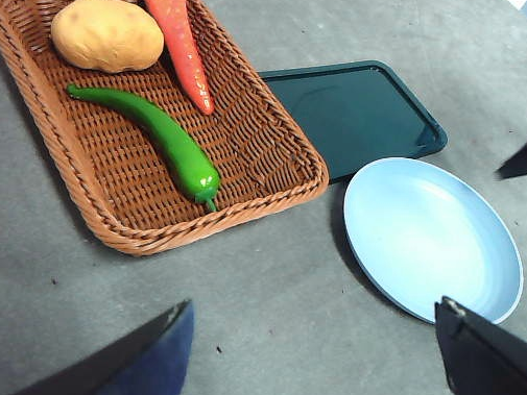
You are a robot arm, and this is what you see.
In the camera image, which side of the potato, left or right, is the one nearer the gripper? right
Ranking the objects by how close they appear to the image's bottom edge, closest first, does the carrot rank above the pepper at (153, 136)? no
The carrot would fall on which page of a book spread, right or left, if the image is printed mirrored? right
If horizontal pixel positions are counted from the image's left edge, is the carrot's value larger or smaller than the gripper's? smaller
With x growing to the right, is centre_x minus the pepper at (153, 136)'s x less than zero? no
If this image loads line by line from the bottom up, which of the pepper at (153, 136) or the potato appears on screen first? the pepper
